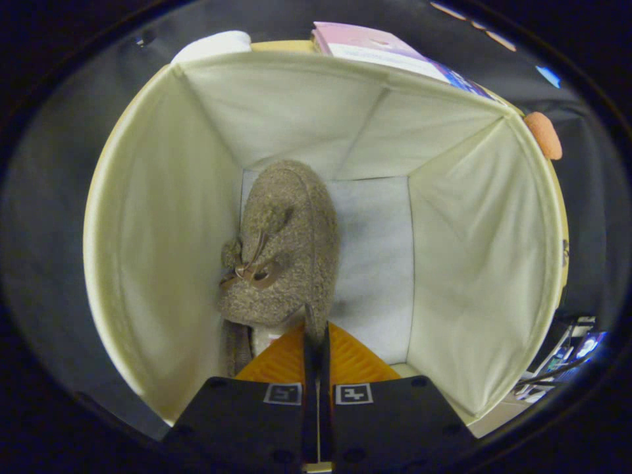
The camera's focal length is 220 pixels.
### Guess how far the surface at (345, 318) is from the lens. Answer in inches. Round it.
8

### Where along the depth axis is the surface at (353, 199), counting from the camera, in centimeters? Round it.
21

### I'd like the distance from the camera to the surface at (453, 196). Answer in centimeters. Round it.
15

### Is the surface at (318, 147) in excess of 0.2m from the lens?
nope

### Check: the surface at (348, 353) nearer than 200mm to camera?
yep

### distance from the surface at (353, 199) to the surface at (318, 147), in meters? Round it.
0.08

